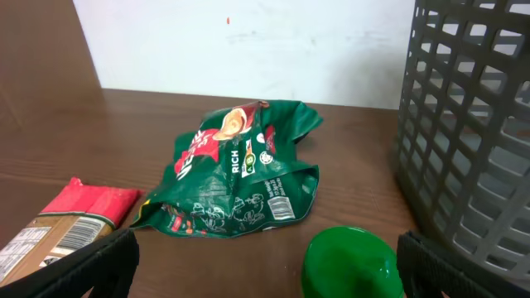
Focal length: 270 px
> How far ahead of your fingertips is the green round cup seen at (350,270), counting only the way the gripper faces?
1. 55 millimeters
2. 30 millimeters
1
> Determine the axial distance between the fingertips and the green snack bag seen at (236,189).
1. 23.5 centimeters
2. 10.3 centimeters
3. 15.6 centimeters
3
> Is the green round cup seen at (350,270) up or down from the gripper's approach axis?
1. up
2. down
2
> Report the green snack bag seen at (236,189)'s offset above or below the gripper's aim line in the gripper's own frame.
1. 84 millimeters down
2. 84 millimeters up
1
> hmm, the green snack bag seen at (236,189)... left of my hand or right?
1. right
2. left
2
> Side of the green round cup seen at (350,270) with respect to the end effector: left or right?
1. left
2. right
2
